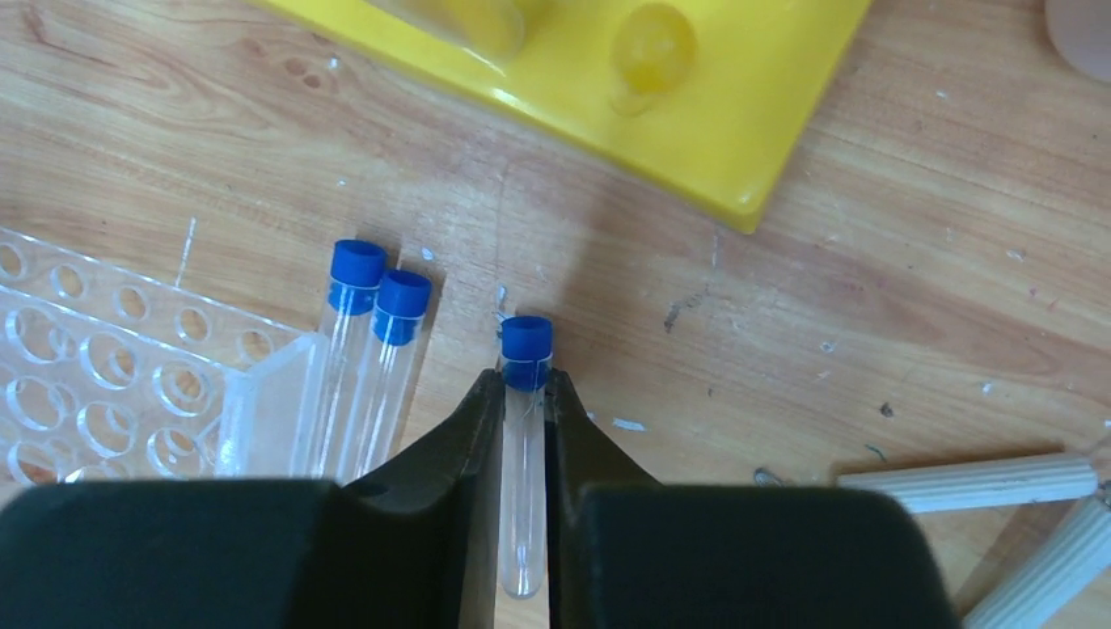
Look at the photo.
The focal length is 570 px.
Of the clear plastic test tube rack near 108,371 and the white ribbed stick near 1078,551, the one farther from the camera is the clear plastic test tube rack.
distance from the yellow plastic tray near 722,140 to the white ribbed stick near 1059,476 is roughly 114 millimeters
